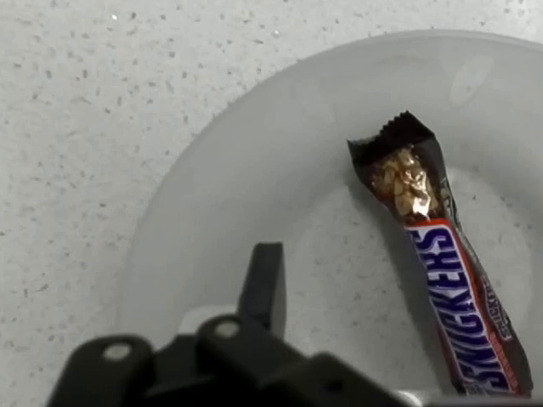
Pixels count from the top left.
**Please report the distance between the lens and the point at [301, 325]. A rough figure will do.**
11 inches

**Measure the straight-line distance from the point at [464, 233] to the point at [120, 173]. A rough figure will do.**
6 inches

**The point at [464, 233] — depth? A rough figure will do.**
10 inches

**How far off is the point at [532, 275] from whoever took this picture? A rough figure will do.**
10 inches

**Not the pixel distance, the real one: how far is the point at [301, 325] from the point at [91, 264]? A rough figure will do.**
4 inches

